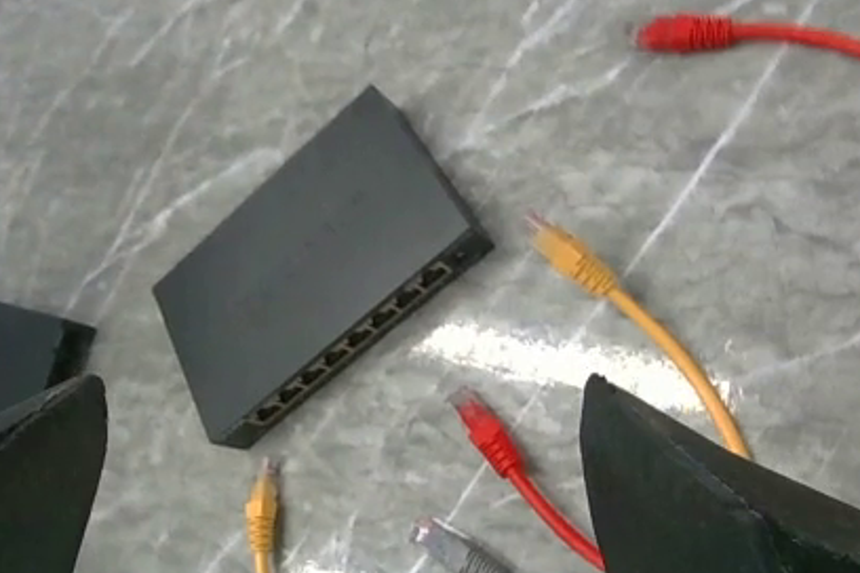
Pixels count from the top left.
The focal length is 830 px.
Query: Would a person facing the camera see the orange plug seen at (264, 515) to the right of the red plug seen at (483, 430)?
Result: yes
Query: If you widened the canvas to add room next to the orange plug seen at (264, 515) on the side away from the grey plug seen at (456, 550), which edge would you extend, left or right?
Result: left
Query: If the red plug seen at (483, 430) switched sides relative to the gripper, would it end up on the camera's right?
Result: no
